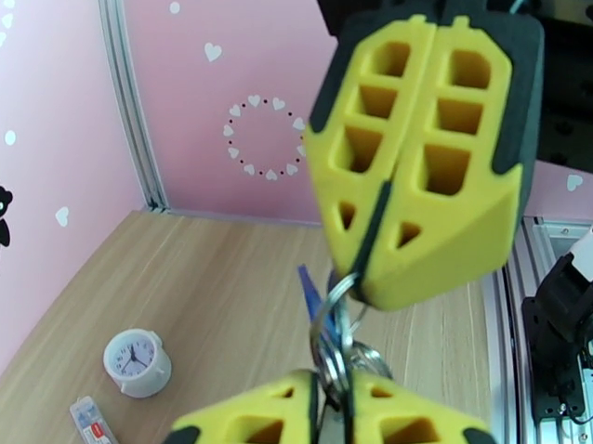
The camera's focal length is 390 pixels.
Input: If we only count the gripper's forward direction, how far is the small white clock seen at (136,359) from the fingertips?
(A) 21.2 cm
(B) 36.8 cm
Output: (A)
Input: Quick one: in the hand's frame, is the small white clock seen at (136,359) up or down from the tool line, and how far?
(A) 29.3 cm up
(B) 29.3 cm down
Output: (B)
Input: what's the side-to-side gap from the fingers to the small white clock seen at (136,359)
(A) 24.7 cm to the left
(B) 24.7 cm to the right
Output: (A)
